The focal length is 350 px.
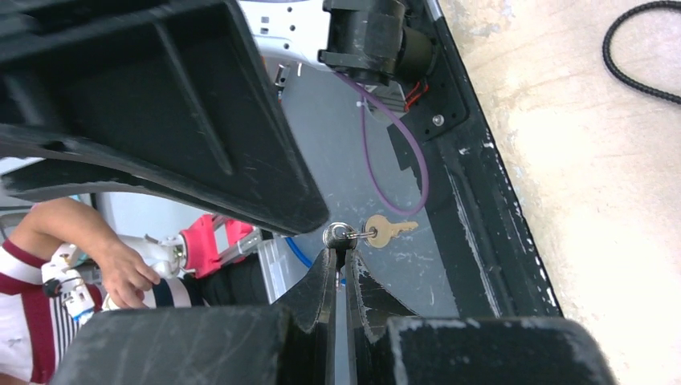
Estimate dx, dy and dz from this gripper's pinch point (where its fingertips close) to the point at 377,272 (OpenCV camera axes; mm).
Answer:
(48, 85, 369)

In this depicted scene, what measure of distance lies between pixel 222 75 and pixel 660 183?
0.34 m

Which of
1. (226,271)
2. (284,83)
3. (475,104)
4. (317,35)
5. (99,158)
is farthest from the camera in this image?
(226,271)

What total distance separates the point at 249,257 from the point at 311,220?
81.1 centimetres

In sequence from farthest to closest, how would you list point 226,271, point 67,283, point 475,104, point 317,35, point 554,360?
point 226,271, point 67,283, point 475,104, point 317,35, point 554,360

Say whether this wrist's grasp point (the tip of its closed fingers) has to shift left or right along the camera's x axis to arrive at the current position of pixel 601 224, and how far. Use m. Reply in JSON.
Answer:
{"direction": "right", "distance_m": 0.231}

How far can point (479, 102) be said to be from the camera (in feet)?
1.29

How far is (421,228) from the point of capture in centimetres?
45.3

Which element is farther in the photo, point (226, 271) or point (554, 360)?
point (226, 271)

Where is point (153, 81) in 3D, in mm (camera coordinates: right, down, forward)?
(-60, -36, 107)

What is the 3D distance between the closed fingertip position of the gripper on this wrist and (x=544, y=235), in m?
0.28

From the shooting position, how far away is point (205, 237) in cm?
92.1

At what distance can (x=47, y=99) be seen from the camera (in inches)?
3.68

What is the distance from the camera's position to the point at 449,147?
41.9 cm

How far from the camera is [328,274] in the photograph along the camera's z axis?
0.11 m

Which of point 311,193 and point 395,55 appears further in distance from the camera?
point 395,55

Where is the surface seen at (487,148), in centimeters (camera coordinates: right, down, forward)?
(15.6, -5.4, 38.4)

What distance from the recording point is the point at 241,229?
820mm

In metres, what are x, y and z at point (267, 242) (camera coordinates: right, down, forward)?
(-0.172, 0.099, 0.761)

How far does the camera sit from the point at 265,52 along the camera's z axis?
35.7 cm

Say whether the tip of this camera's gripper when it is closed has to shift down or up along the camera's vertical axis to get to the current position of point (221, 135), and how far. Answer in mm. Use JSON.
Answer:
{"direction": "up", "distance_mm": 46}

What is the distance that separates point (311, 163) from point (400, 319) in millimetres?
599

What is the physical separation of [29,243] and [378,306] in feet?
3.35

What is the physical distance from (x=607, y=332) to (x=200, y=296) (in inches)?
36.38

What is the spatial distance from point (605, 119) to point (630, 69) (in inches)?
1.66

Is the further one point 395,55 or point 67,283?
point 67,283

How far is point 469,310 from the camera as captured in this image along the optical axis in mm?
407
